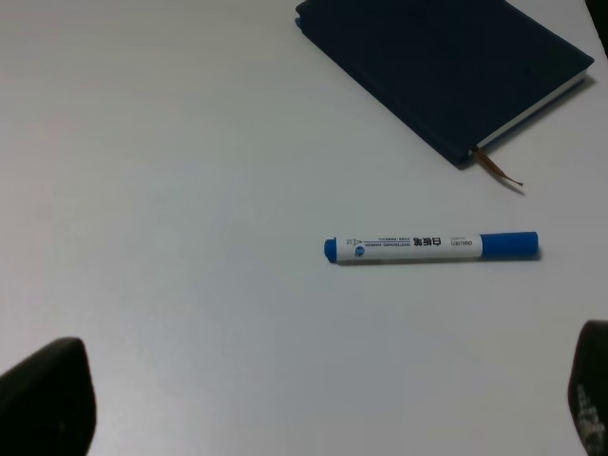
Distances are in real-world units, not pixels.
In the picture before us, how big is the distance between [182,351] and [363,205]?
0.529 ft

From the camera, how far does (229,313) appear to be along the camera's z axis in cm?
36.9

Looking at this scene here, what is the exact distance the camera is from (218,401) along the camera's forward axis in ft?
1.111

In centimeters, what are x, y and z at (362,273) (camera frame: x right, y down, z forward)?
(3.6, 2.8, 38.6)

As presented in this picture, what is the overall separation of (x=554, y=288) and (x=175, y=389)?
0.250 m

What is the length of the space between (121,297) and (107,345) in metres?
0.033

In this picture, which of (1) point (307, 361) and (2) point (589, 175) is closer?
(1) point (307, 361)

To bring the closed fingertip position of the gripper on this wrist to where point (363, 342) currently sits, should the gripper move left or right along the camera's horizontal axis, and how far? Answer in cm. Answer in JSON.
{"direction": "right", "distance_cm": 3.0}

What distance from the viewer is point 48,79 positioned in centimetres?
48.8

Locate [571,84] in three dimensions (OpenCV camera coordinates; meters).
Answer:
(0.212, -0.119, 0.470)

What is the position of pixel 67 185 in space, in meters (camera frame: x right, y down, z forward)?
(-0.177, -0.034, 0.427)

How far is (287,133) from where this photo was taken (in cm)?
45.5

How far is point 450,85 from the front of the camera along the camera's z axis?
0.463 metres

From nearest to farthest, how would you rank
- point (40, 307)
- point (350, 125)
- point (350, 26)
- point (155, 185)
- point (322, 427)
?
1. point (322, 427)
2. point (40, 307)
3. point (155, 185)
4. point (350, 125)
5. point (350, 26)

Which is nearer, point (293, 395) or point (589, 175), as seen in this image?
point (293, 395)

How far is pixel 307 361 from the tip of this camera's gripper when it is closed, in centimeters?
23.3

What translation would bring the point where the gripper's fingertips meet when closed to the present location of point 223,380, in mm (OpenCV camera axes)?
(-54, 59, 222)

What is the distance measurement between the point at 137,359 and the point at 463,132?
37.0 cm

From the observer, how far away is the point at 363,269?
1.270 ft

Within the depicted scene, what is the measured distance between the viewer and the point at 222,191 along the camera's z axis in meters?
0.424

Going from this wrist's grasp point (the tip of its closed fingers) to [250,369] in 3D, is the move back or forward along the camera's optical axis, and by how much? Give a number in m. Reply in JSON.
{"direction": "forward", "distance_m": 0.226}

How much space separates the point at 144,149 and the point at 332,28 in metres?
0.194

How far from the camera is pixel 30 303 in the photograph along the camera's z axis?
14.78 inches

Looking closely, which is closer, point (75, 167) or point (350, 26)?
point (75, 167)

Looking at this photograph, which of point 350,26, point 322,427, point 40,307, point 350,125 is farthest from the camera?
point 350,26

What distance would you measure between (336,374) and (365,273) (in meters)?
0.073

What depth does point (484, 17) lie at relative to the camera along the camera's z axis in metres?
0.506
